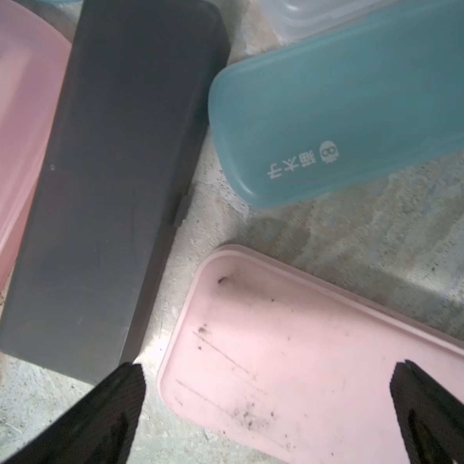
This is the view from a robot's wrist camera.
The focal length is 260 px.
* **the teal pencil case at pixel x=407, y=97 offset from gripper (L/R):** right: 7.9 cm
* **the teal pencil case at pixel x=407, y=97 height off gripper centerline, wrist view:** up: 8.4 cm
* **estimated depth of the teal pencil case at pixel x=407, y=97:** 14.1 cm
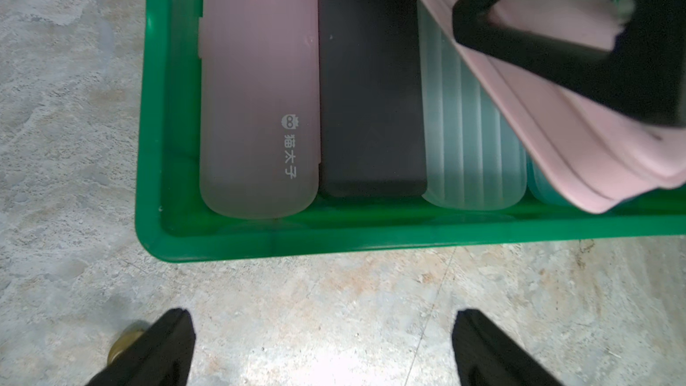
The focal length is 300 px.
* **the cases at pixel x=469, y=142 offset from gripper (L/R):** right: 9.9 cm
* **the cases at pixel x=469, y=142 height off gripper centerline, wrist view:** up: 0.3 cm
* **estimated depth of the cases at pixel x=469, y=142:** 20.2 cm
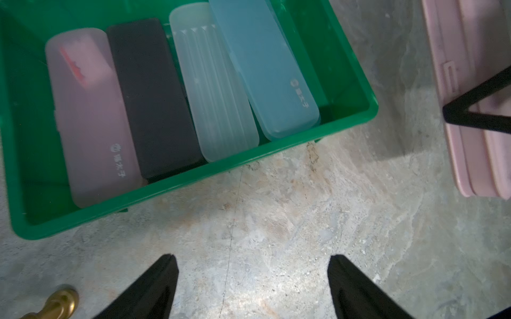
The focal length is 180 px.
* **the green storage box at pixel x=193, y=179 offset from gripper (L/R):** left: 5.6 cm
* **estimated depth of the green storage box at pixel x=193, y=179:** 16.9 cm
